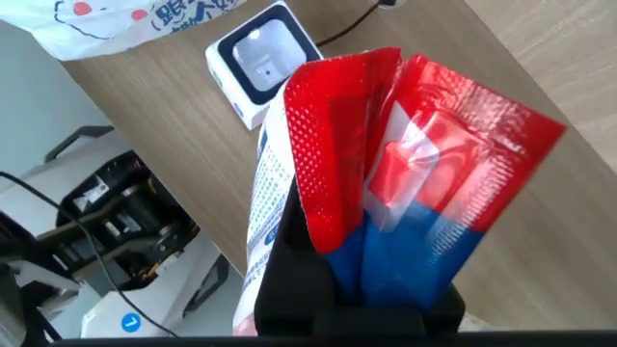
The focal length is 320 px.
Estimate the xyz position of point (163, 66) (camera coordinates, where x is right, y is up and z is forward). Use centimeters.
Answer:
(-17.3, 12.9, 37.4)

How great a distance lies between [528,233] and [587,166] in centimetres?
13.6

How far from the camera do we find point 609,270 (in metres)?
0.423

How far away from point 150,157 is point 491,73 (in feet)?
1.492

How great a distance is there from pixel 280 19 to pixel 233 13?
0.103m

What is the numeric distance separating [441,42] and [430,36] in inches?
0.68

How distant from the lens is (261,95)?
33.3cm

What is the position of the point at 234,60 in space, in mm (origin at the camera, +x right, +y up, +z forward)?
(-76, 119, 329)

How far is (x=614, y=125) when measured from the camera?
383 mm

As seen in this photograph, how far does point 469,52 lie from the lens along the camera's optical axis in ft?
1.414

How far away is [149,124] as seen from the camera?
1.194ft

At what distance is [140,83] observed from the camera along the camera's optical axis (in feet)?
1.208

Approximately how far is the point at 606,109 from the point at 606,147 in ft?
0.203

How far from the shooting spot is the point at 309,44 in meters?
0.337

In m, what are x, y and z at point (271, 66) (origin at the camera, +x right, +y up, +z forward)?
(-0.039, 0.115, 0.335)

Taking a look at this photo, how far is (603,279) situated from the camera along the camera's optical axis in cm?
42.0

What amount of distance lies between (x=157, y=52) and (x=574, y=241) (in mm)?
593

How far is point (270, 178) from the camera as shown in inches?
5.52
